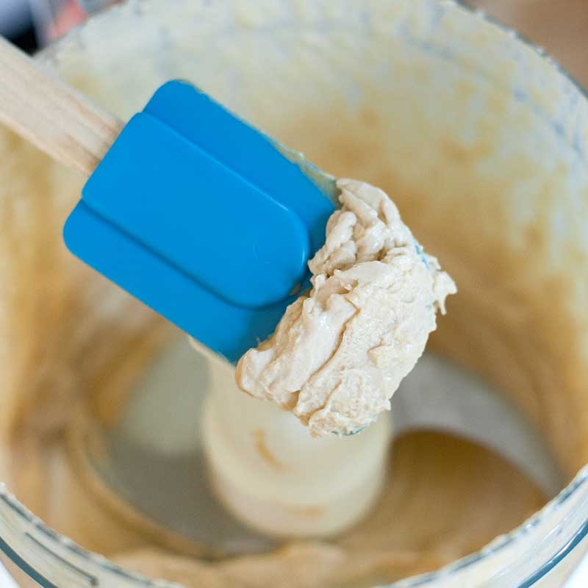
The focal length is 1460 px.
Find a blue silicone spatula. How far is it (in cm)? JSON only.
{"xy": [201, 217], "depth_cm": 37.9}
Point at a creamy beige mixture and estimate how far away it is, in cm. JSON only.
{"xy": [350, 320], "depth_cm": 36.5}
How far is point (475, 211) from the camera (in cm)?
47.2
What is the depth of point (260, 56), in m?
0.446
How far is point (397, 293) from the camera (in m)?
0.368
